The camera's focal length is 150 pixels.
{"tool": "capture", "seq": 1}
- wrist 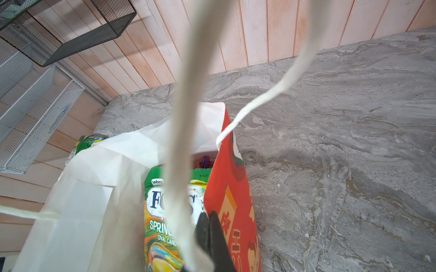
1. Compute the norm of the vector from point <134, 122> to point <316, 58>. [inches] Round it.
25 inches
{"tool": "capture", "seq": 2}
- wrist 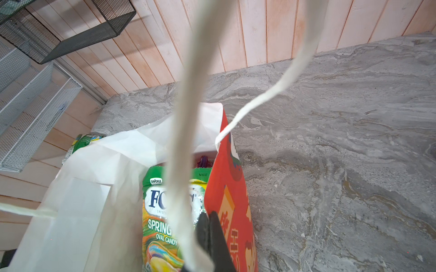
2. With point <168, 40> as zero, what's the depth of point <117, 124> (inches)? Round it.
5 inches
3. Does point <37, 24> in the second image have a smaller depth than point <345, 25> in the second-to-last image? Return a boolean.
false
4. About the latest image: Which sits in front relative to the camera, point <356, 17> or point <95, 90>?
point <356, 17>
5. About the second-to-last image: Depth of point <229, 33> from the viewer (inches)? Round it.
18 inches
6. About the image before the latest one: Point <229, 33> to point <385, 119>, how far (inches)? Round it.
16 inches
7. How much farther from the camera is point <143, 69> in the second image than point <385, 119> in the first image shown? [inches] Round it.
12 inches
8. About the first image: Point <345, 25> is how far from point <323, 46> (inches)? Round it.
2 inches
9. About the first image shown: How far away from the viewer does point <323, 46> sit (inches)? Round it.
17 inches
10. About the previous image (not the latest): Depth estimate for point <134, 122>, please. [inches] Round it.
23 inches
